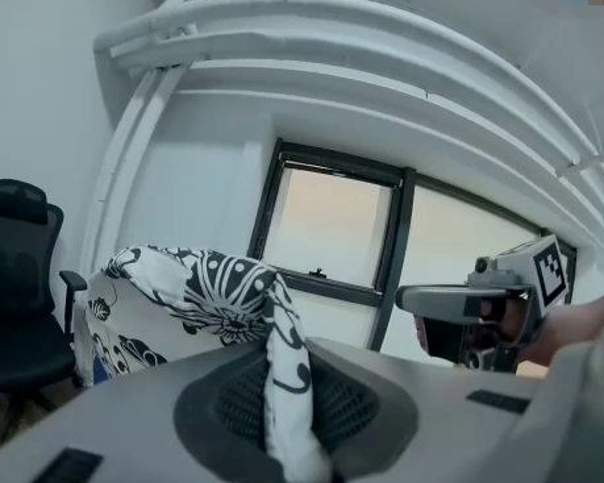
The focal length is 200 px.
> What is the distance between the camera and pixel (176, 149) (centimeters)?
99.7
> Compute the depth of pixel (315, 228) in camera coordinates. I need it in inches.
51.1
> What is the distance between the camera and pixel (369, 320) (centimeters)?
122.6
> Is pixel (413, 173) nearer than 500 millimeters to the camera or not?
nope
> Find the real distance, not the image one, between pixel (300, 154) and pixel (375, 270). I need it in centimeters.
90.8
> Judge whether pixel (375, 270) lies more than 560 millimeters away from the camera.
yep
